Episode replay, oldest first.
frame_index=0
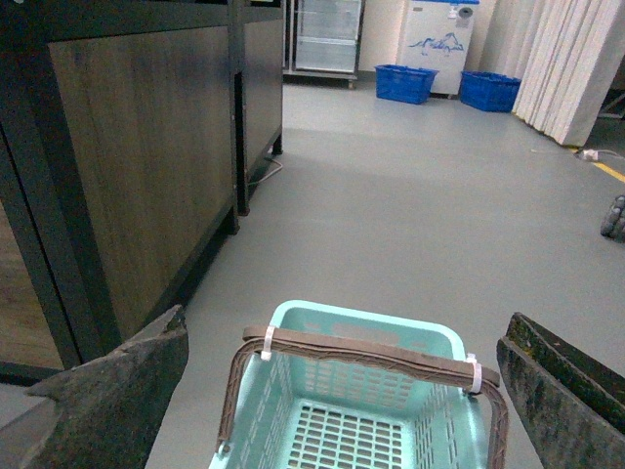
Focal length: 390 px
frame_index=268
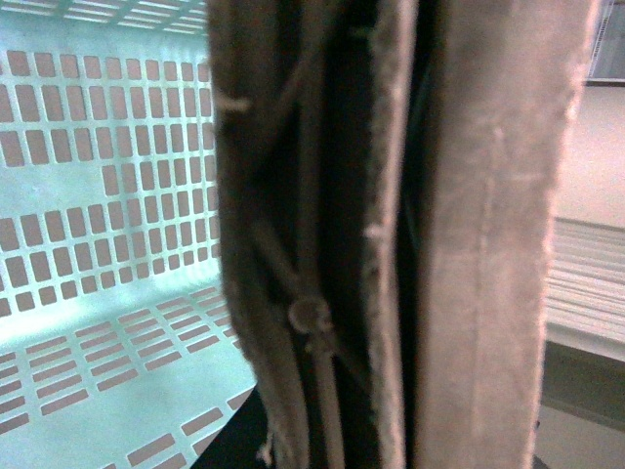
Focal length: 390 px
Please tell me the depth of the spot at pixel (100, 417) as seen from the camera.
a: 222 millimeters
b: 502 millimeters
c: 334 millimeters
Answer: a
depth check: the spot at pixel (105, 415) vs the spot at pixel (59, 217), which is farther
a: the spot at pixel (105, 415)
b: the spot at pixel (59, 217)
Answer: b
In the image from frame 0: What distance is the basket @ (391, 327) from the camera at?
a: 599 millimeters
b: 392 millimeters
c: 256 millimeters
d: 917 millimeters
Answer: a
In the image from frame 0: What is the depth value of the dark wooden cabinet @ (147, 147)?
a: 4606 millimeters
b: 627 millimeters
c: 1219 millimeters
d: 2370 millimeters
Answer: b
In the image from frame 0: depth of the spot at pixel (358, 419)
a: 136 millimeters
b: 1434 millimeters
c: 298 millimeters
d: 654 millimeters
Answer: d
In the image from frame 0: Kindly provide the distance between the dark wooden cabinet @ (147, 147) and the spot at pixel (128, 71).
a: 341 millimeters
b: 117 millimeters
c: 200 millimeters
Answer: b
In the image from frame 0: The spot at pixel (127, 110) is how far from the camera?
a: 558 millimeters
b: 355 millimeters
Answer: a
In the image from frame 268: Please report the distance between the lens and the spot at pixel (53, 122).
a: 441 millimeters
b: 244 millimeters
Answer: b
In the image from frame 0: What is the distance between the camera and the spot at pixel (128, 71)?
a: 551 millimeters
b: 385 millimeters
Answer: a
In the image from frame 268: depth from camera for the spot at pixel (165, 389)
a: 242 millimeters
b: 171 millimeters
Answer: a
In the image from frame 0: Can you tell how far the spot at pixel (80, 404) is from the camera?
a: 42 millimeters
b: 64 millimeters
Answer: b
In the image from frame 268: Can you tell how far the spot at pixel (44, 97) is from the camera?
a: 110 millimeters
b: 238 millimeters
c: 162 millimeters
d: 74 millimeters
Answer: b
